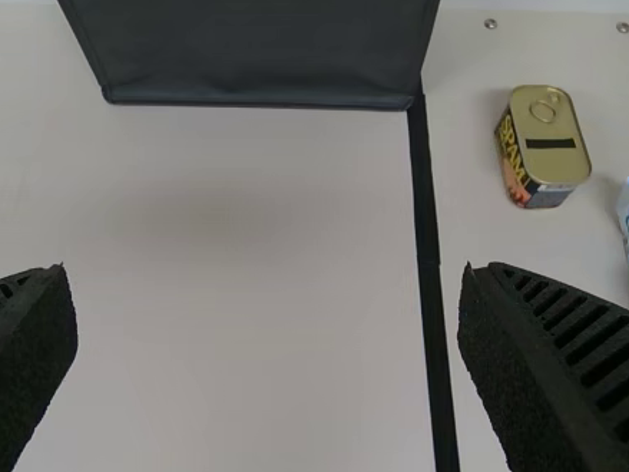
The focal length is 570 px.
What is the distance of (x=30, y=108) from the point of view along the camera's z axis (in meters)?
0.536

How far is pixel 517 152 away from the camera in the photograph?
1.561 ft

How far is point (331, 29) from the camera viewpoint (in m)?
0.463

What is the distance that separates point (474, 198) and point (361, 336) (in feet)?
0.540

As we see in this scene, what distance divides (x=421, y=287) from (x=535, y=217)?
12.5 cm

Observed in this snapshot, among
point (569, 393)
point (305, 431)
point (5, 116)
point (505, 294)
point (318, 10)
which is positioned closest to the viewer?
point (569, 393)

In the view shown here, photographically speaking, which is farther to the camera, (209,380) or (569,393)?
(209,380)

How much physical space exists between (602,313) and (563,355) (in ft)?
0.043

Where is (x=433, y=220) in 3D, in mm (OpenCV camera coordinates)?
(104, -14, 493)

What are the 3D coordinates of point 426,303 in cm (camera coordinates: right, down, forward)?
(9.1, 5.5, 45.9)

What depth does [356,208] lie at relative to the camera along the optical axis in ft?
1.628

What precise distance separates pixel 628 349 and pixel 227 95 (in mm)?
493

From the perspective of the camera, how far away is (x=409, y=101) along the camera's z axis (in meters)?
0.534

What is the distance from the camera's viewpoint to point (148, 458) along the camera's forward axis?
15.83 inches

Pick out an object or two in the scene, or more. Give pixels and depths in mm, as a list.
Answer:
- small tin (543, 145): 472 mm

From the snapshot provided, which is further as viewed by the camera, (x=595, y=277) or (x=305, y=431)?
(x=595, y=277)

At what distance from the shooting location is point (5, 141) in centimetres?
51.9

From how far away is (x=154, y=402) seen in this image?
0.420m
